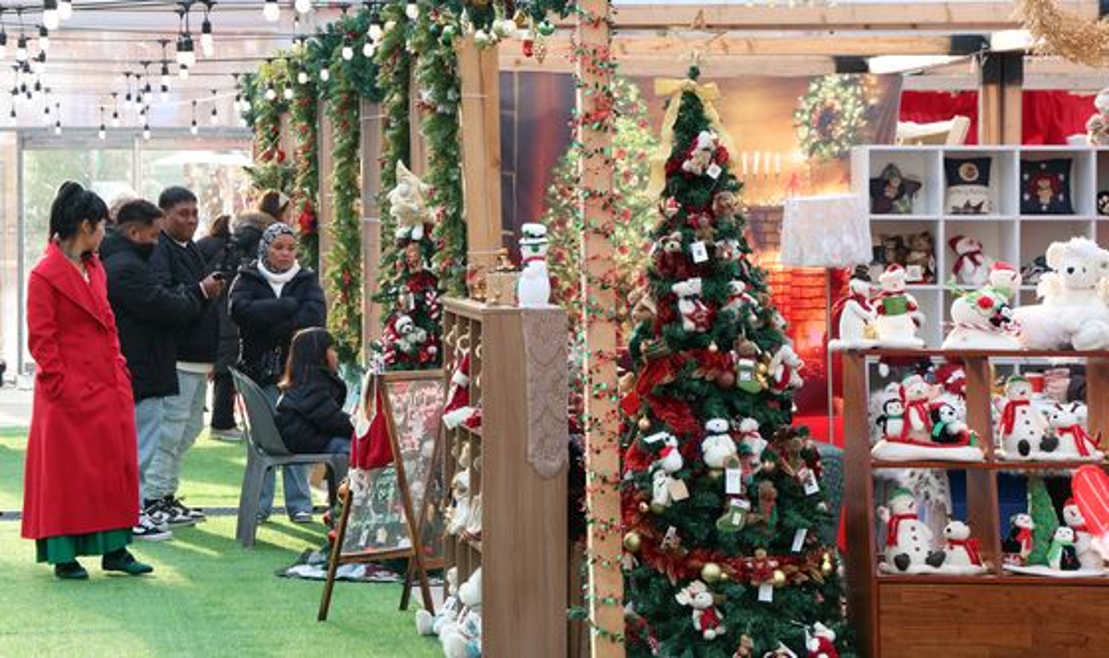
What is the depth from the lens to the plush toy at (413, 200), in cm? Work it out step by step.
Opposite edges: (401, 160), (411, 239)
Real size parallel to the image plane ≈ 35.0 cm
Size in pixels = sqrt((411 - 401)^2 + (239 - 160)^2) = 80 px
Focal length ≈ 2040 px
Distance = focal length * real size / size in pixels = 2040 * 35.0 / 80 = 892.5 cm
